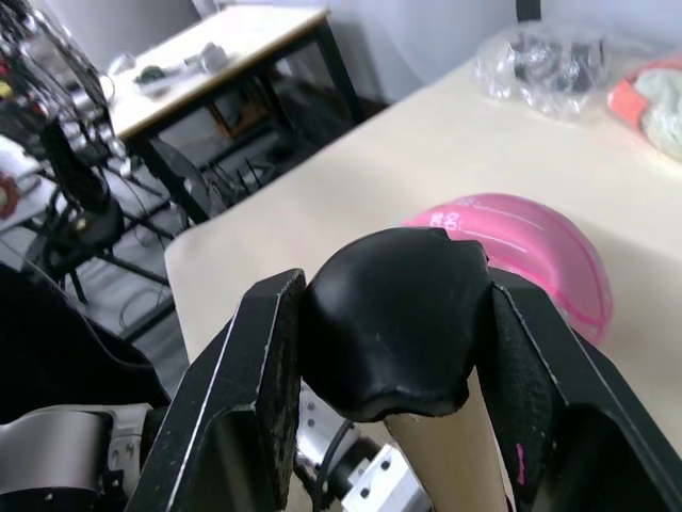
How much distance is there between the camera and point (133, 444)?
30.5 cm

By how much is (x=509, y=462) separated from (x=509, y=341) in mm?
21

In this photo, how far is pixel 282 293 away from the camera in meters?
0.080

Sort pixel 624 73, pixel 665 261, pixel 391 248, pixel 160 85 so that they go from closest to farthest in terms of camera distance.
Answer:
pixel 391 248
pixel 665 261
pixel 624 73
pixel 160 85

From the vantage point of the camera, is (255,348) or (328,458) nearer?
(255,348)

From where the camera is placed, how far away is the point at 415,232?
9.6 cm

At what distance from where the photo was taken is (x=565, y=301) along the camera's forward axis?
261 millimetres

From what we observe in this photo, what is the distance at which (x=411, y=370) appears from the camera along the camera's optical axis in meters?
0.071

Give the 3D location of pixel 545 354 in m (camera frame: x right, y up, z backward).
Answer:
(0.031, -0.015, -0.062)

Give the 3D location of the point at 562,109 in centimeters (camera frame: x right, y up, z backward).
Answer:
(32.0, 20.9, -58.8)

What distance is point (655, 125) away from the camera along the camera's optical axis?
18.68 inches

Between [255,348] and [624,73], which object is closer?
[255,348]

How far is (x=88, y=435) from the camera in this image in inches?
11.86

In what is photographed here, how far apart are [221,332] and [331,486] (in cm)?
27.6

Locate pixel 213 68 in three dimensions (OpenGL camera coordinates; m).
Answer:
(-0.429, 0.638, -1.411)

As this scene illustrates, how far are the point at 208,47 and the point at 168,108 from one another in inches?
10.06

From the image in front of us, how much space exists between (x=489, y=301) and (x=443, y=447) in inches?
1.53

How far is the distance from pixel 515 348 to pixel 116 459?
32.8cm

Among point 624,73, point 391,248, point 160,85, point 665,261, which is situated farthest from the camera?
point 160,85

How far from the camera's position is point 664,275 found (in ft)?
1.215

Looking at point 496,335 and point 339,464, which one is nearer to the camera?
point 496,335

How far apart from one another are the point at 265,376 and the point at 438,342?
0.100ft

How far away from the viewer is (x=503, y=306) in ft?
0.251
